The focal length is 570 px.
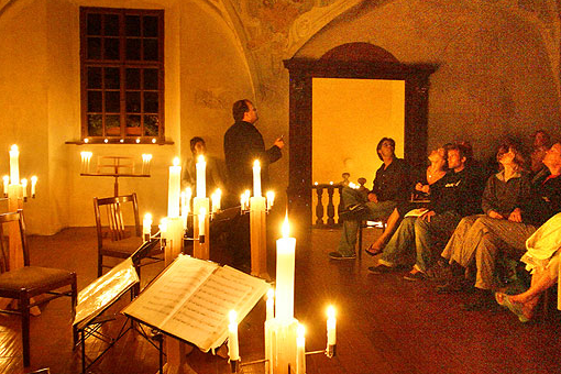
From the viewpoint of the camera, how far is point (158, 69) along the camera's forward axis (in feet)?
31.8

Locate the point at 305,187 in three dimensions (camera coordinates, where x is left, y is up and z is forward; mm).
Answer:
(-384, -5, 8804)

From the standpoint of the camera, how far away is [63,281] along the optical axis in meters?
4.32

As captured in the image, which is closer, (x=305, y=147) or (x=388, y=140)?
(x=388, y=140)

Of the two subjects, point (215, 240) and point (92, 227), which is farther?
point (92, 227)

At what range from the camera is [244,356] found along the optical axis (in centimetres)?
418

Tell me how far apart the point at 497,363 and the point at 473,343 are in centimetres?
37

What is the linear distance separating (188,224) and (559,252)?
4.29 metres

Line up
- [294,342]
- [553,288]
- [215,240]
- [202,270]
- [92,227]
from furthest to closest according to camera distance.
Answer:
[92,227] → [215,240] → [553,288] → [202,270] → [294,342]

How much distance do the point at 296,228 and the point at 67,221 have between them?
385 centimetres

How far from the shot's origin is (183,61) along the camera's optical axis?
9.02 metres

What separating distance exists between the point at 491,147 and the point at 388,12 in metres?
2.70

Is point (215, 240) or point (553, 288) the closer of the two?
point (553, 288)

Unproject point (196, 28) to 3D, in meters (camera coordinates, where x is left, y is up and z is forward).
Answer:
(1.33, 2.53, 9.08)

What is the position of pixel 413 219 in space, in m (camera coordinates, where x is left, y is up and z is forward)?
(-1.42, -0.34, 6.09)

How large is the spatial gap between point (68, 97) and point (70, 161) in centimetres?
105

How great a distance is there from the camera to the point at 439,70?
8870 mm

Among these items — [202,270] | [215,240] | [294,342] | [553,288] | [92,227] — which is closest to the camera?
[294,342]

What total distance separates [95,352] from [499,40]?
750cm

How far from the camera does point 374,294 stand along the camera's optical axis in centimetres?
562

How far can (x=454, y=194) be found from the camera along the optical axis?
5912mm

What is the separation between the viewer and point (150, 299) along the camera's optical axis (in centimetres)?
268

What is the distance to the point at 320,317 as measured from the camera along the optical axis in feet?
16.5
